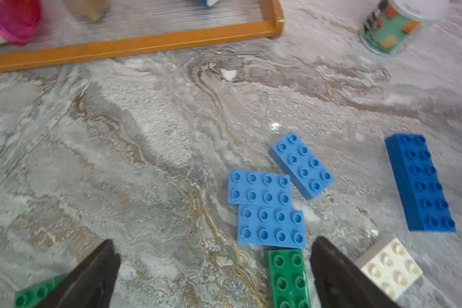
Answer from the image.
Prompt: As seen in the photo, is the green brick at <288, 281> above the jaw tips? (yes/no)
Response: No.

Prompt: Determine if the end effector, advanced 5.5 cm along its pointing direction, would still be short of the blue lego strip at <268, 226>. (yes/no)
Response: Yes.

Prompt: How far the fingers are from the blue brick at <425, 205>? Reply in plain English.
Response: 25 cm from the fingertips.

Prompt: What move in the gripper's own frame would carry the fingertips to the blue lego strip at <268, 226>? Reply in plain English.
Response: Measured from the fingertips in the gripper's own frame, the blue lego strip at <268, 226> lies 5 cm to the right, 9 cm down and 9 cm forward.

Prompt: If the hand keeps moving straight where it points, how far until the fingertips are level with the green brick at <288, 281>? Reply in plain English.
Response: 5 cm.

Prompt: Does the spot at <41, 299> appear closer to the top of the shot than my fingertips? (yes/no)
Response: No.

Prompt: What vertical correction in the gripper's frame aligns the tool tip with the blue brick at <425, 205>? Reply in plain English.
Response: The up/down move of the end effector in its own frame that lines it up with the blue brick at <425, 205> is 8 cm down.

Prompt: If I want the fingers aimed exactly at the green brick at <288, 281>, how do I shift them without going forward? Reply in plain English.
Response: 6 cm to the right and 12 cm down to line up with the green brick at <288, 281>.

